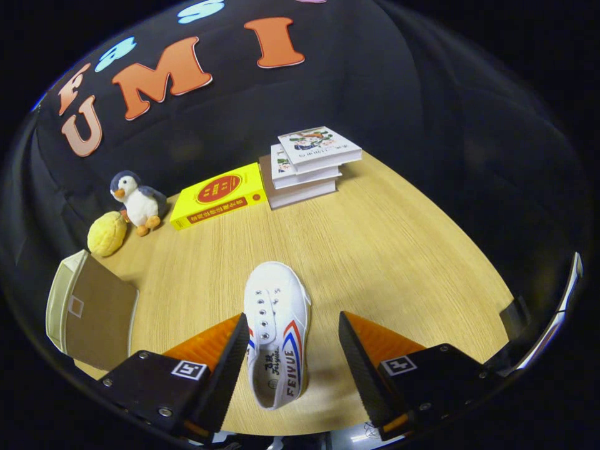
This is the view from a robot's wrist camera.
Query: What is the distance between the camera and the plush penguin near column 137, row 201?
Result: about 45.6 cm
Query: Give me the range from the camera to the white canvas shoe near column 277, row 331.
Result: about 19.7 cm
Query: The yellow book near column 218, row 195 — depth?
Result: about 48.7 cm
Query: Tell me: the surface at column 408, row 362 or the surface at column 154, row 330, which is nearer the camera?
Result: the surface at column 408, row 362
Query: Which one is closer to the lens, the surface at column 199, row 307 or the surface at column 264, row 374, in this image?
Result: the surface at column 264, row 374
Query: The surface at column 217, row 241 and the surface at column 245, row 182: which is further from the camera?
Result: the surface at column 245, row 182
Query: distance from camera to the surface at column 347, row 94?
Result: about 57.8 cm
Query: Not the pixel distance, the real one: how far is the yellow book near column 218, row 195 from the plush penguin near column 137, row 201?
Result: about 26.6 cm
